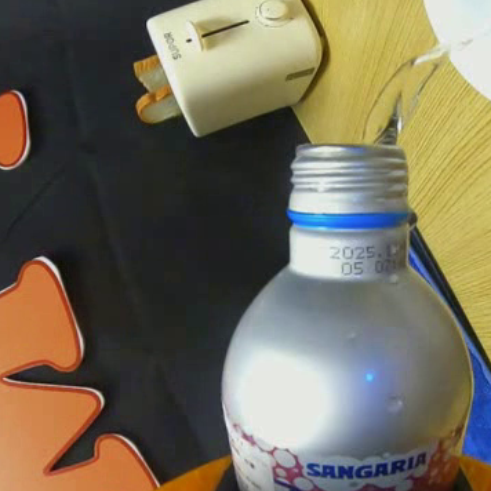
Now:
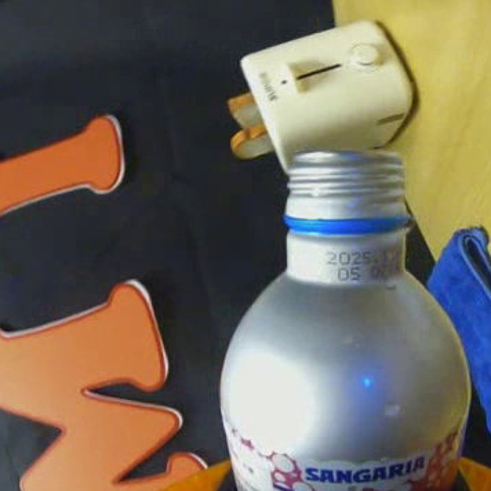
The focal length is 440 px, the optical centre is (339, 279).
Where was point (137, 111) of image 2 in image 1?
[42, 83]
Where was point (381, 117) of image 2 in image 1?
[290, 72]
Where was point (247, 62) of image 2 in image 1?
[152, 24]
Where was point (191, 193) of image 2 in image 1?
[96, 163]
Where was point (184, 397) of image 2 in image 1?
[103, 375]
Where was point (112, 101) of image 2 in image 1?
[17, 76]
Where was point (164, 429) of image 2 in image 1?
[87, 411]
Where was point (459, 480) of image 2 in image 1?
on the gripper
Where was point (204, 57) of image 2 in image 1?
[110, 25]
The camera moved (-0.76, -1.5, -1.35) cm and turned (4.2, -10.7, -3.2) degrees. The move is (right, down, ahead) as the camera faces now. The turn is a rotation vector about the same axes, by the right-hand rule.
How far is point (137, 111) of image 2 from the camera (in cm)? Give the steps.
Match in image 1: (42, 83)
Lens distortion: too large to triangulate
Estimated depth ≈ 55.8 cm
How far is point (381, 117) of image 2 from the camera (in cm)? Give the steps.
Match in image 1: (290, 72)
Lens distortion: too large to triangulate
Estimated depth ≈ 44.6 cm
